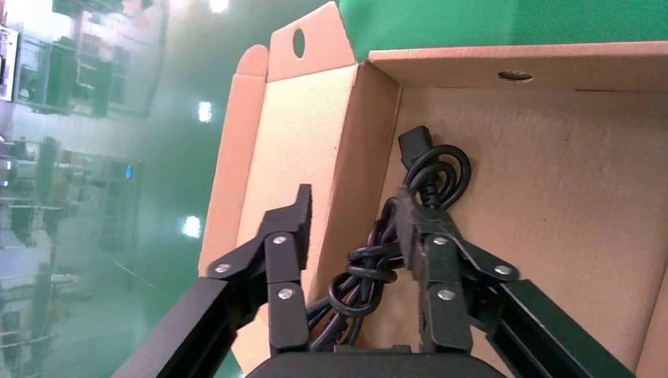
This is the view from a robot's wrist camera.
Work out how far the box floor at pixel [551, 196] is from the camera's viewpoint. 19.7 cm
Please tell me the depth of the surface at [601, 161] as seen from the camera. 18.3 cm
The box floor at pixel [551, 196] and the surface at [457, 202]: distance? 5.4 cm
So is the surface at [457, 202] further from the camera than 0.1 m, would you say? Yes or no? yes
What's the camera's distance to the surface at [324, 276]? 24.4 cm
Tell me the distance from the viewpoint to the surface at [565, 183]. 19.3 cm
